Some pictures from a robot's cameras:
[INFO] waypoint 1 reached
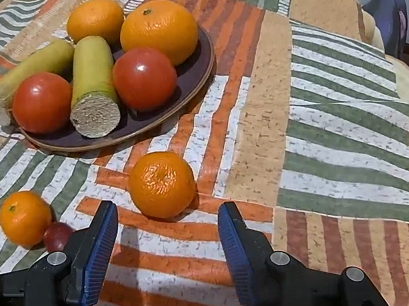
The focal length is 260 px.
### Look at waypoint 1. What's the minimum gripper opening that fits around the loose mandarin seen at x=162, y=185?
~0.037 metres

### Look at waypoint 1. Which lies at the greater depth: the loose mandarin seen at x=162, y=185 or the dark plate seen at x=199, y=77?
the dark plate

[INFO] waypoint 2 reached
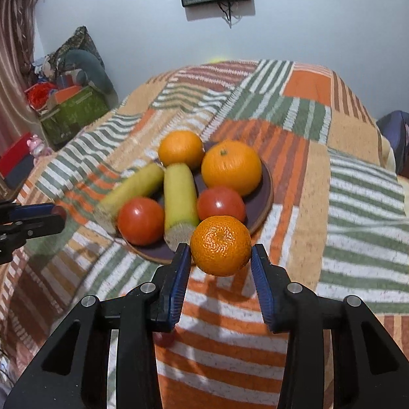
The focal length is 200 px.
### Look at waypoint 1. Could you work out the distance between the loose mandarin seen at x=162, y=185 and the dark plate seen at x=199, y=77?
~0.100 metres

